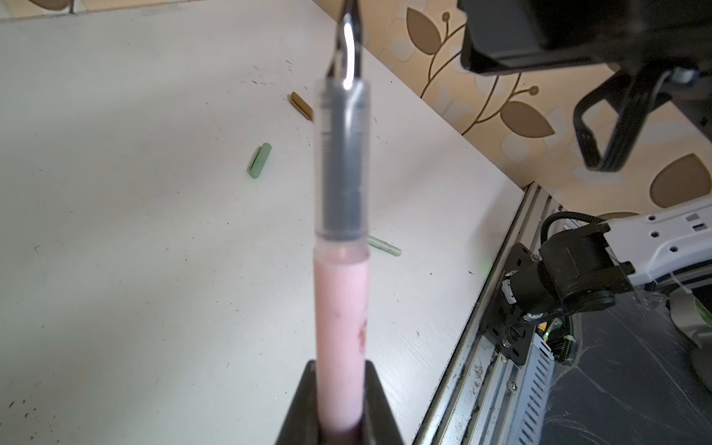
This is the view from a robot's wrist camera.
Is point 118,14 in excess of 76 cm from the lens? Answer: no
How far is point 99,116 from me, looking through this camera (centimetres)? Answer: roughly 33.1 cm
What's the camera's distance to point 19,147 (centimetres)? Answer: roughly 28.1 cm
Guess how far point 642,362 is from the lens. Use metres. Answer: roughly 0.496 m
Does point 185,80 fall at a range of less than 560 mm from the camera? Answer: yes
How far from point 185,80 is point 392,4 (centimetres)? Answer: roughly 49.8 cm
